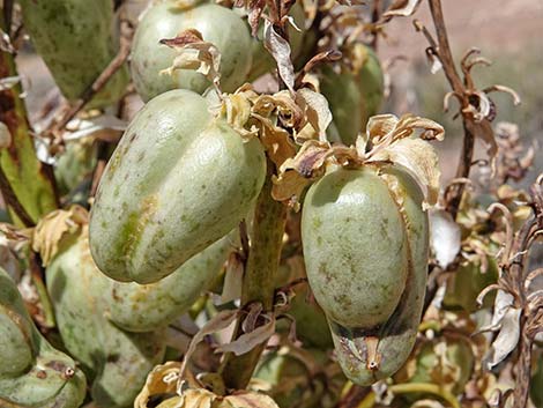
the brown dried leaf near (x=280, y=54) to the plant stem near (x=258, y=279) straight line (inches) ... 3.0
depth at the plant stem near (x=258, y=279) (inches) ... 19.0
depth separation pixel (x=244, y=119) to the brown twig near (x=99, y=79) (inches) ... 5.6
